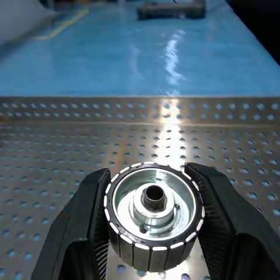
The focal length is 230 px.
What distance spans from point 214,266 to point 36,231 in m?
0.169

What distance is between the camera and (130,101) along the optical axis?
0.276 m

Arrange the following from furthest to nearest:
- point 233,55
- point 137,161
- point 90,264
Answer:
point 233,55
point 137,161
point 90,264

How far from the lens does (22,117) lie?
12.08 inches

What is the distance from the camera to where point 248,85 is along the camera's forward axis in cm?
35.7

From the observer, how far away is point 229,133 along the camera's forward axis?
0.270 m

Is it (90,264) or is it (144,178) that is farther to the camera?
(144,178)

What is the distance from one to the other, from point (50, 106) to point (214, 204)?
0.265 meters

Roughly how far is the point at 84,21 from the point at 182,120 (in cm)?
64.7

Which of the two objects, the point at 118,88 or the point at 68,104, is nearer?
the point at 68,104

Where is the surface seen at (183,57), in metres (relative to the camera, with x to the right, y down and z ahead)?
(0.084, -0.159, 0.448)

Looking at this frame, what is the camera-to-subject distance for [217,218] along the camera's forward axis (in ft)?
0.235

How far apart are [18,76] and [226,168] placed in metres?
0.405

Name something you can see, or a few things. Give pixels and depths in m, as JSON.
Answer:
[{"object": "metal roller", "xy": [153, 211], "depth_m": 0.077}]

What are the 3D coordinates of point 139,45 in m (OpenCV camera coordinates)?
(-0.001, -0.210, 0.513)

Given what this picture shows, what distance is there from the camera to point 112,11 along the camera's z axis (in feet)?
2.720

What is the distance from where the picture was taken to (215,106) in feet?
0.891

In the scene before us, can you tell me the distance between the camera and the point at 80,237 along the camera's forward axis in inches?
2.45
